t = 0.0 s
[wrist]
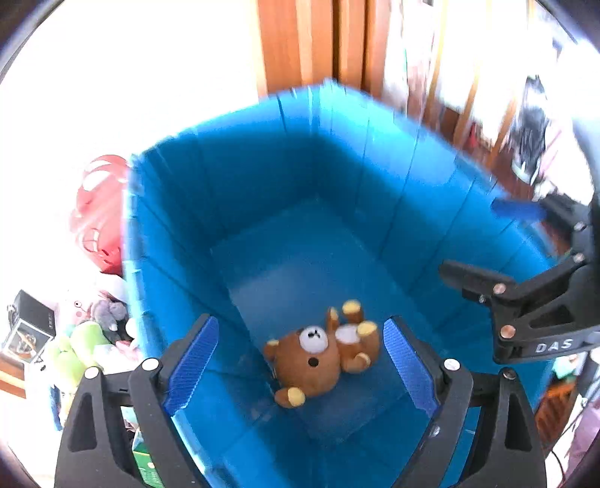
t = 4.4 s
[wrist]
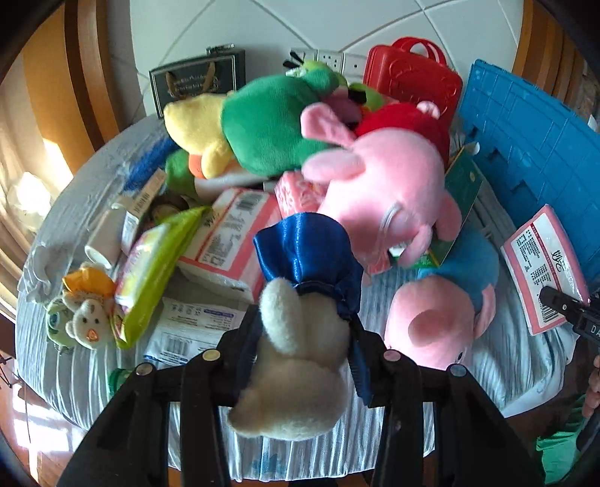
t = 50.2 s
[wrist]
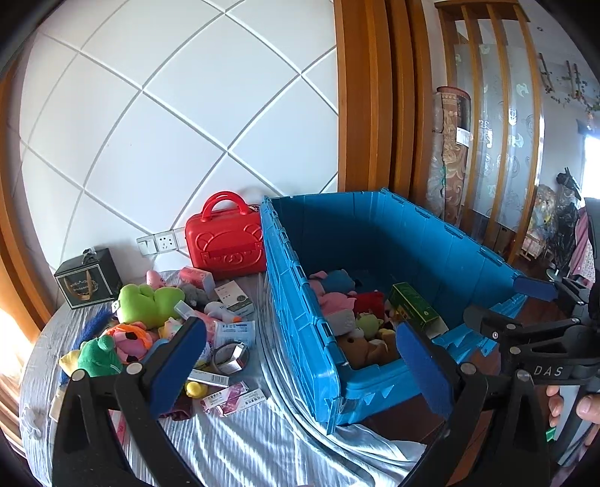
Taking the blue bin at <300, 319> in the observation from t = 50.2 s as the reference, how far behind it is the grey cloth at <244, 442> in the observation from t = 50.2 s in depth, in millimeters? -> 68
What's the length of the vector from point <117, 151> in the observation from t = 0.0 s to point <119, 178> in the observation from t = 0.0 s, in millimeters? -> 121
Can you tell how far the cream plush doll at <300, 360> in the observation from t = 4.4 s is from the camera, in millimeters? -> 83
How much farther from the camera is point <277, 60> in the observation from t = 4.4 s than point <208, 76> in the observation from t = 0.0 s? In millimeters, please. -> 99
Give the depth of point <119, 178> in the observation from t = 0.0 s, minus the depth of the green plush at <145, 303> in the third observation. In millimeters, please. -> -119
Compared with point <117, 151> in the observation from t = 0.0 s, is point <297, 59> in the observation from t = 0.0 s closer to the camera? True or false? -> false
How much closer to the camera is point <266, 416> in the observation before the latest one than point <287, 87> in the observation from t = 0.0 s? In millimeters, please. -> 470
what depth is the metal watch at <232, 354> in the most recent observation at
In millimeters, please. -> 489
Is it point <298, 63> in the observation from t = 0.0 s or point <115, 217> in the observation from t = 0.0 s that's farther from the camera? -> point <298, 63> in the observation from t = 0.0 s
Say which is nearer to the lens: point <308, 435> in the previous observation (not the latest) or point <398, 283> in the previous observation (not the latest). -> point <308, 435> in the previous observation (not the latest)
